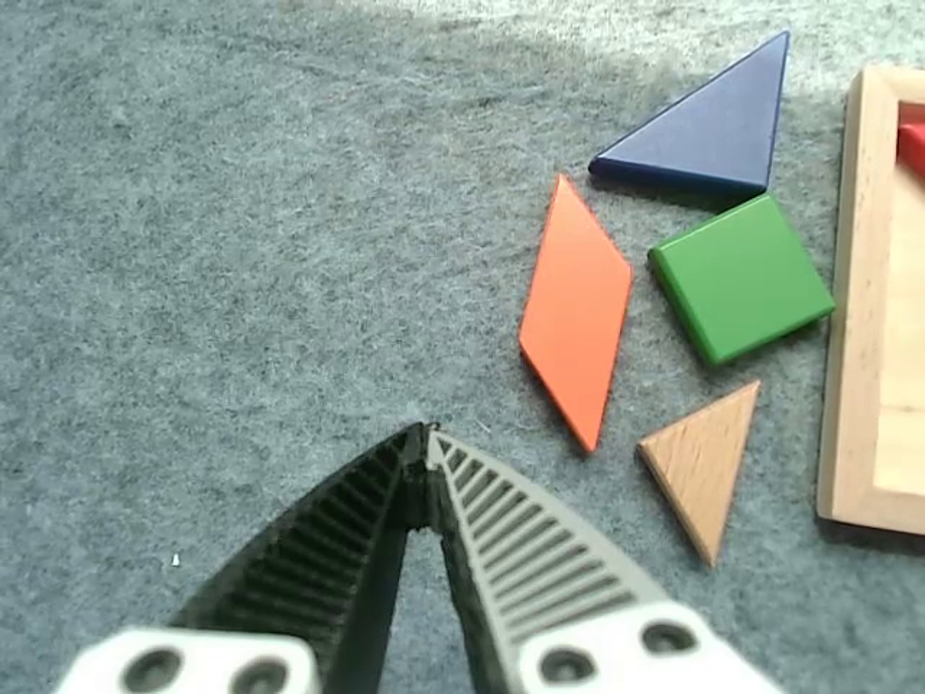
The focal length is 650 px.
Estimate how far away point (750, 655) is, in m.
0.164
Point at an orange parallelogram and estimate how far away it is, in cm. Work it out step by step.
Position in the image: (580, 289)
Edge pixels: (526, 302), (622, 323)
Apparent size = √((622 - 526)² + (323 - 302)²) = 98 px
Real size ≈ 2.5 cm
Depth = focal length × real size / apparent size = 650 × 2.5 / 98 = 16.6 cm
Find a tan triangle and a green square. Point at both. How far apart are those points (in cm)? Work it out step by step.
Tan triangle: pixel (691, 456), depth ≈ 16.4 cm
Green square: pixel (740, 281), depth ≈ 16.9 cm
Difference in the image plane ≈ 4.7 cm
Depth difference = 16.9 - 16.4 = 0.5 cm
Distance = √(difference in the image plane² + depth difference²) = √(4.7² + 0.5²) = 4.7 cm
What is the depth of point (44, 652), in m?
0.176
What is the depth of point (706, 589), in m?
0.167
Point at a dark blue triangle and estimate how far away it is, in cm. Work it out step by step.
Position in the image: (708, 143)
Edge pixels: (686, 97), (752, 196)
Apparent size = √((752 - 686)² + (196 - 97)²) = 119 px
Real size ≈ 3.2 cm
Depth = focal length × real size / apparent size = 650 × 3.2 / 119 = 17.5 cm
